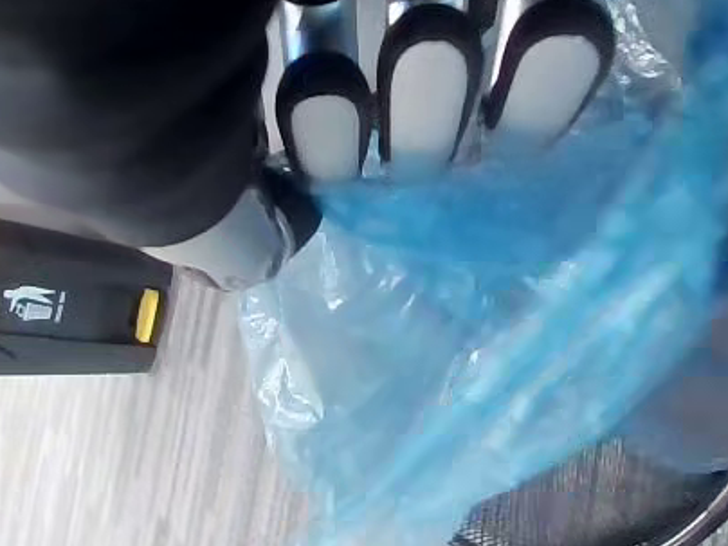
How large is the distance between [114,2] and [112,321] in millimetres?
1240

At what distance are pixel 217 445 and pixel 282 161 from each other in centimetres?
89.7

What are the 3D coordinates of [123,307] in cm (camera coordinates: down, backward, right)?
(7.5, -116.0, -52.8)

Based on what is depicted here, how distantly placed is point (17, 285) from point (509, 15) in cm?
121.0

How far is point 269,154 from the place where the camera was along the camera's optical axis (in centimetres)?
10.9

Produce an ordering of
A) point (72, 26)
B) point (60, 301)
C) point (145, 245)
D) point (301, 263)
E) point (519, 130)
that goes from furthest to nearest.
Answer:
point (60, 301), point (301, 263), point (519, 130), point (145, 245), point (72, 26)

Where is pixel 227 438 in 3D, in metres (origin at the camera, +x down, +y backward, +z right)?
(0.278, -0.909, -0.229)

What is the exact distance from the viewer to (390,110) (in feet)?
0.347

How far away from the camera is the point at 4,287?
1.048m

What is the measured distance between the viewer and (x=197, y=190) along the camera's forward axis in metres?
0.072

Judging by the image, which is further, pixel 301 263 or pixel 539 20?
pixel 301 263

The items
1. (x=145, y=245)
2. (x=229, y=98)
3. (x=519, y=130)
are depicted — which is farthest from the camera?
(x=519, y=130)

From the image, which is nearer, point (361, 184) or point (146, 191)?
point (146, 191)

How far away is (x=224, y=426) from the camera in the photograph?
91.4 cm

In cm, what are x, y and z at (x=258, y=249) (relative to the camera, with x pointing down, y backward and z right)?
(-0.5, -10.9, -2.2)

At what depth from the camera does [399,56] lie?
0.093 m

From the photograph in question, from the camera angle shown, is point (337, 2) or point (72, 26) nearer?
point (72, 26)

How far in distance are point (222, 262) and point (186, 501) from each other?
0.966 meters

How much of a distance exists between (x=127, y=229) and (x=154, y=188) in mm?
16

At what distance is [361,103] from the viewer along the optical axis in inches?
4.04

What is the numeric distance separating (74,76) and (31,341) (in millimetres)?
1255

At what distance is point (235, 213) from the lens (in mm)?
93

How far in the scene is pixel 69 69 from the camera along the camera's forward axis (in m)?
0.048
